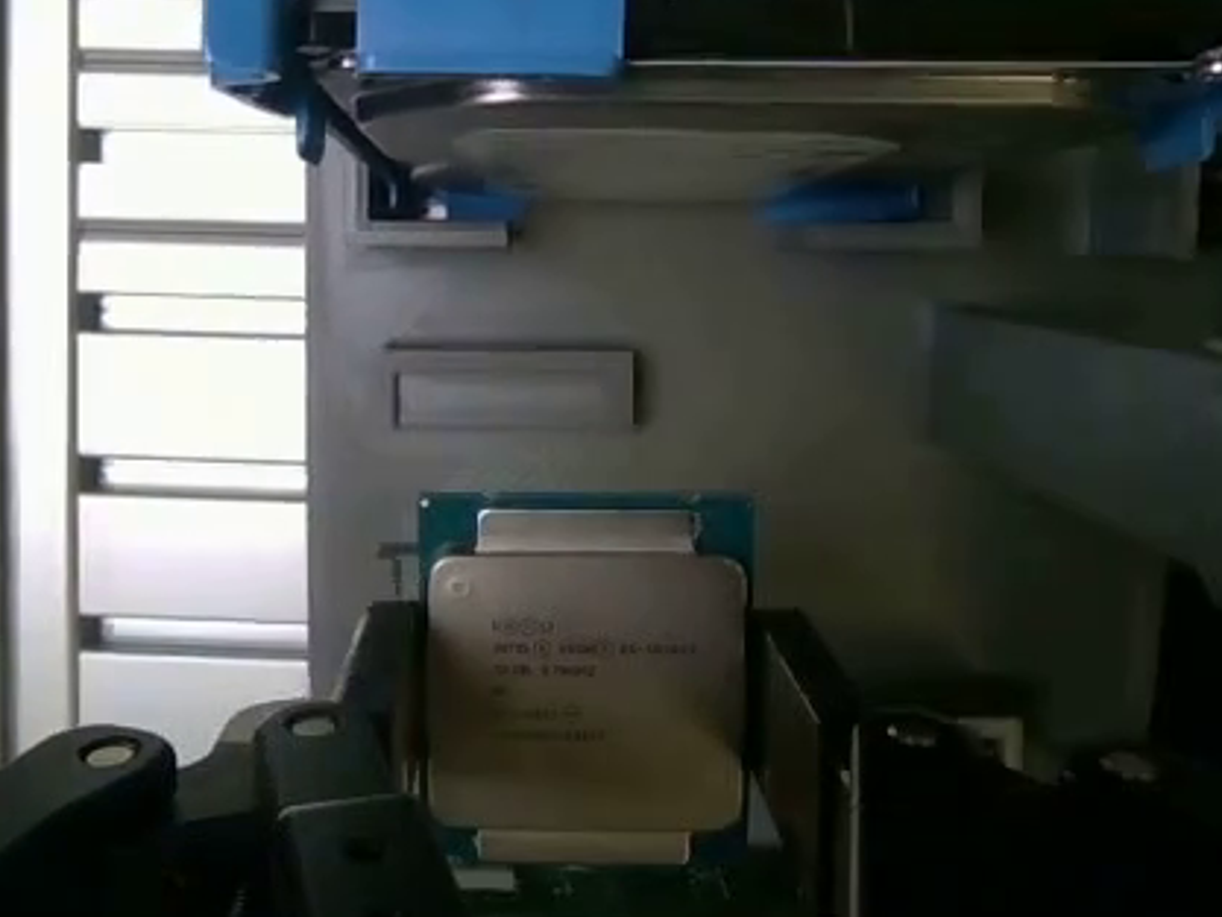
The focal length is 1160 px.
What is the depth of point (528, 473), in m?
0.26
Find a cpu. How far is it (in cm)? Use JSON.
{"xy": [587, 666], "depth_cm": 13.7}
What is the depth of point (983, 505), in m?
0.27
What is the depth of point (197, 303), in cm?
27.8
